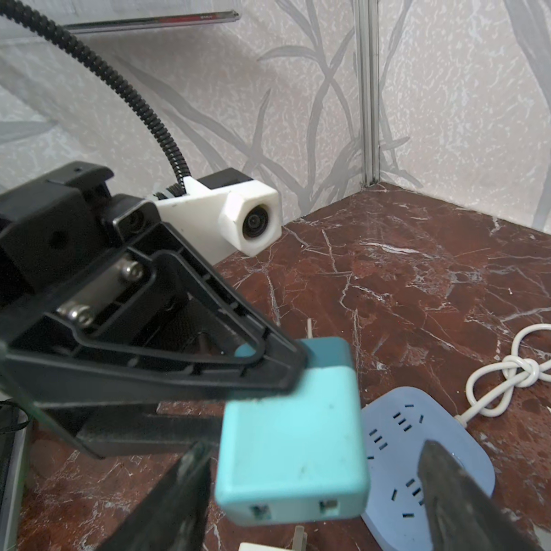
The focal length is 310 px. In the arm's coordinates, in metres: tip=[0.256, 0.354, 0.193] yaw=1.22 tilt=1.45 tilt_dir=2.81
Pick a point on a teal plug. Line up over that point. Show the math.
Teal plug: pixel (291, 439)
Where the gripper would land: (307, 455)
Gap right in the picture ≈ -0.002 m
Gap up in the picture ≈ -0.003 m
Picture right, in the arm's axes = (cos(yaw), sin(yaw)) = (cos(1.22), sin(1.22)) = (0.344, 0.939)
Picture up, in the arm's axes = (-sin(yaw), cos(yaw)) = (-0.939, 0.344)
Move = gap right * picture right + gap up * picture up = -0.002 * (0.344, 0.939) + (-0.003) * (-0.939, 0.344) = (0.002, -0.003) m
Target = tip + move = (0.256, 0.354) + (0.002, -0.003) = (0.258, 0.351) m
Distance to move = sqrt(0.002^2 + (-0.003)^2) = 0.004 m
Lined up before the move (within 0.02 m)? 0.004 < 0.02, so yes
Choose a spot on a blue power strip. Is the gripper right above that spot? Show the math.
Blue power strip: pixel (406, 423)
Where the gripper would land: (307, 455)
Gap right in the picture ≈ 0.060 m
Gap up in the picture ≈ 0.101 m
Picture right, in the arm's axes = (cos(yaw), sin(yaw)) = (cos(1.22), sin(1.22)) = (0.344, 0.939)
Picture up, in the arm's axes = (-sin(yaw), cos(yaw)) = (-0.939, 0.344)
Move = gap right * picture right + gap up * picture up = 0.060 * (0.344, 0.939) + 0.101 * (-0.939, 0.344) = (-0.074, 0.091) m
Target = tip + move = (0.256, 0.354) + (-0.074, 0.091) = (0.182, 0.445) m
Distance to move = sqrt((-0.074)^2 + 0.091^2) = 0.117 m
Lined up (within 0.02 m)? 0.117 >= 0.02, so no
